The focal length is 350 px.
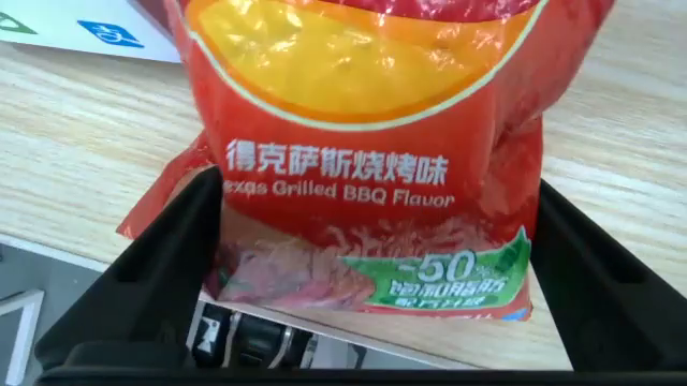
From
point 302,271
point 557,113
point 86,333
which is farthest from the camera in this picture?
point 557,113

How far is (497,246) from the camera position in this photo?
0.302 ft

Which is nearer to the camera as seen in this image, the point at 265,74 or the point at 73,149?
the point at 265,74

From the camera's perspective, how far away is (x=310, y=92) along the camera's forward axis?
7.1 centimetres

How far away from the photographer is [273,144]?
0.076 metres

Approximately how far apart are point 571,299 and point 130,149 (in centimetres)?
18.5

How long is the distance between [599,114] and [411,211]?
0.134 metres

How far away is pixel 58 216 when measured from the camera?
6.84 inches

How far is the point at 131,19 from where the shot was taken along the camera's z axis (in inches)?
4.97

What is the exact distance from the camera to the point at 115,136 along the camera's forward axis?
0.170m

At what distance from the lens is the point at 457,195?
82 millimetres

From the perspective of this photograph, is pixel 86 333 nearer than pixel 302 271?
Yes

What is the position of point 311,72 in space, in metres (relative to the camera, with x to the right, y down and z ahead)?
(-0.006, -0.024, 0.069)

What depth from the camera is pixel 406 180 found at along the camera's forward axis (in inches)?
3.12

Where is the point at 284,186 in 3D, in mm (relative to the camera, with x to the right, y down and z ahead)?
(-13, -2, 82)

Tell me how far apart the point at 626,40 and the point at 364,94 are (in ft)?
0.530

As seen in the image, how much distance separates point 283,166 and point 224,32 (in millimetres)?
29

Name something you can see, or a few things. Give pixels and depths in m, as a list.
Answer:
- chips bag (365, 107): 0.071 m
- counter (64, 128): 0.171 m
